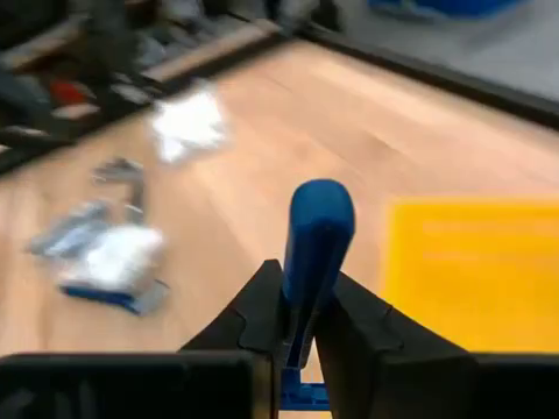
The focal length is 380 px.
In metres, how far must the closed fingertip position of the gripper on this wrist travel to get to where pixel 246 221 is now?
0.27

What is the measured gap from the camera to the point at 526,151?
357mm

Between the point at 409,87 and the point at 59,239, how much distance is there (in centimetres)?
46.2

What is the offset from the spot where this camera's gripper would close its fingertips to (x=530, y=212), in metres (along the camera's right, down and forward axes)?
(0.150, -0.017, 0.129)

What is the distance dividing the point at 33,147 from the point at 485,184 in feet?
2.10

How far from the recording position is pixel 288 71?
24.56 inches

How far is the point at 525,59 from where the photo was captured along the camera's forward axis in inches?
83.11

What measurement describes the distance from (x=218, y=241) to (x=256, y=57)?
0.46 meters

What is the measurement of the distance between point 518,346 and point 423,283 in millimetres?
66

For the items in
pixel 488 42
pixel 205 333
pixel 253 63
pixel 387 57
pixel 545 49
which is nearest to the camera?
pixel 205 333

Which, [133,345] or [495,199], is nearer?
[133,345]

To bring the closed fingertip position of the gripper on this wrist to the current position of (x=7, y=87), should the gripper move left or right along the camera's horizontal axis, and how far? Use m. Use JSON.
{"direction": "left", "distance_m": 0.165}

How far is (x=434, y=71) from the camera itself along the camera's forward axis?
0.47 metres

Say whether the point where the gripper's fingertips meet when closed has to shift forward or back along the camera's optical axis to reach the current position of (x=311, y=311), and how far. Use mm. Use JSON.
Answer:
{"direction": "back", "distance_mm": 34}

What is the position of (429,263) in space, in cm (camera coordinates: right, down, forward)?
(10.8, 3.9, 27.9)

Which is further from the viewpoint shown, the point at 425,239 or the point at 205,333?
the point at 425,239

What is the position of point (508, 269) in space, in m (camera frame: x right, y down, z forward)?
(0.156, 0.041, 0.266)

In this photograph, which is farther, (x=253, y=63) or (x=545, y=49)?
(x=545, y=49)

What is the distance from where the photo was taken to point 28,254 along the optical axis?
1.371ft

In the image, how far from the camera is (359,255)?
313 mm

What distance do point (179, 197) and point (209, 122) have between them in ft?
0.51

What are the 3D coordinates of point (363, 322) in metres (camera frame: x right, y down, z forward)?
(0.015, 0.021, 0.069)

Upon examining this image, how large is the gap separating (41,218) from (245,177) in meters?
0.28

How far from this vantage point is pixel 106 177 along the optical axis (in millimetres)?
503

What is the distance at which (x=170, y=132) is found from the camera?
0.54m

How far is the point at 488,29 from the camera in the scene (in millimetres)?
2492

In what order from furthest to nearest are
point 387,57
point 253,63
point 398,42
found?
point 398,42 → point 253,63 → point 387,57
